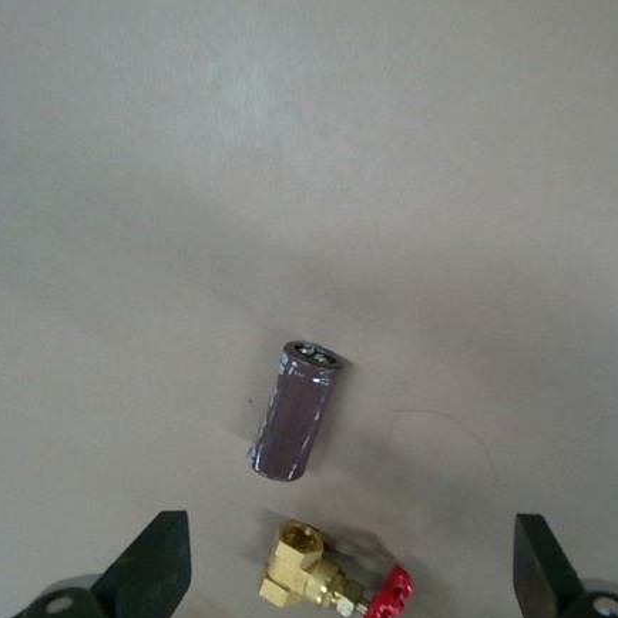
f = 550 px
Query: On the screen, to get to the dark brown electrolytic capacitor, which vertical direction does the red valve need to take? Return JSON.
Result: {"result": "up"}
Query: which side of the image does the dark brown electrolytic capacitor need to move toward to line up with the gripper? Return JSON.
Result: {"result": "right"}
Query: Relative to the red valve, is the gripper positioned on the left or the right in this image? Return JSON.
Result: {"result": "left"}
